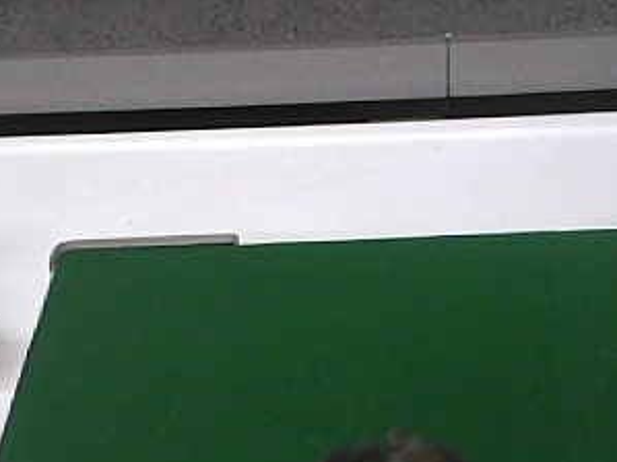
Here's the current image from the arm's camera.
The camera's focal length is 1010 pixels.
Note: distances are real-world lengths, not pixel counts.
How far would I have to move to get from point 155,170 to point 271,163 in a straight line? They're about 64 mm apart.
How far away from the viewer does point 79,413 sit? Its depth is about 372 mm.
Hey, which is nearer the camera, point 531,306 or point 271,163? Pretty sure it's point 531,306.
